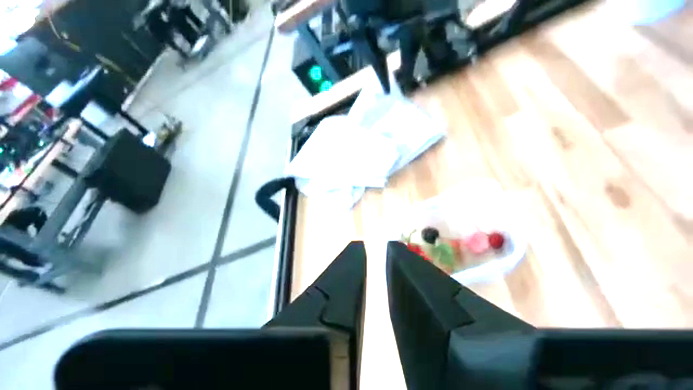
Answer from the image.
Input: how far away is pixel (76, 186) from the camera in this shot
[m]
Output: approximately 3.03 m
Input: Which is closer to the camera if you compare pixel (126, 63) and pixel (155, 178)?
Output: pixel (155, 178)
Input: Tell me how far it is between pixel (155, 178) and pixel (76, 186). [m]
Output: approximately 0.62 m
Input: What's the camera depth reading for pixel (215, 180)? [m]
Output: approximately 2.99 m
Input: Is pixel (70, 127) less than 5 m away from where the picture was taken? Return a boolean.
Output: true
